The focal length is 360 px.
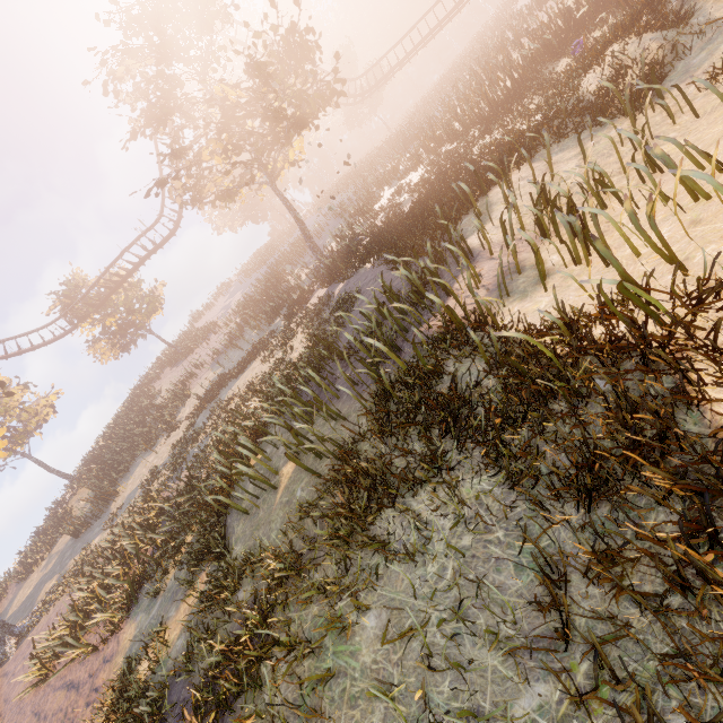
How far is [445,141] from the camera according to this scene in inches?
846

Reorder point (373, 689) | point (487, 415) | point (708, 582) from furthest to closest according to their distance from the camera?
point (487, 415)
point (373, 689)
point (708, 582)

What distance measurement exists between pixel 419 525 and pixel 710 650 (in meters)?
2.40

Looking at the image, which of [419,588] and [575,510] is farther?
[419,588]

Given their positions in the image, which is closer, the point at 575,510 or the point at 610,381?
the point at 575,510

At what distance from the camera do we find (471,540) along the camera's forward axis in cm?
374

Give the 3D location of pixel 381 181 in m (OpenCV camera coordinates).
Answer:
(1.53, -13.93, 27.95)

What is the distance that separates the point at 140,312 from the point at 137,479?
743 inches

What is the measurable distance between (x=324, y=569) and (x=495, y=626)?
1.86 metres

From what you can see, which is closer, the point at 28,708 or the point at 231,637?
the point at 231,637

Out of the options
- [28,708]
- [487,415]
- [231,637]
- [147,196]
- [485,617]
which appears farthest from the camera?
[147,196]

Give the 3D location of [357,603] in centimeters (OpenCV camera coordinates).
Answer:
(-4, 246, 367)

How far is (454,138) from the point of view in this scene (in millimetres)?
18875

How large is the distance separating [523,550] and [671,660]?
1261 mm

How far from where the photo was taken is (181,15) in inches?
653

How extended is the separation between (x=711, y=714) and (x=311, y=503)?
180 inches

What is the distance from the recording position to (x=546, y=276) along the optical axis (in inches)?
240

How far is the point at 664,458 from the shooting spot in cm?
282

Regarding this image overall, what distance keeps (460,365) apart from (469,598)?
3.26 meters

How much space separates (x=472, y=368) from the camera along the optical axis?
555 cm

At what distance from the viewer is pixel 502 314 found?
19.9 feet

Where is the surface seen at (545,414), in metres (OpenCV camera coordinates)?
(2.14, 0.61, 4.22)

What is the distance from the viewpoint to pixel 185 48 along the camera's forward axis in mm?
16359
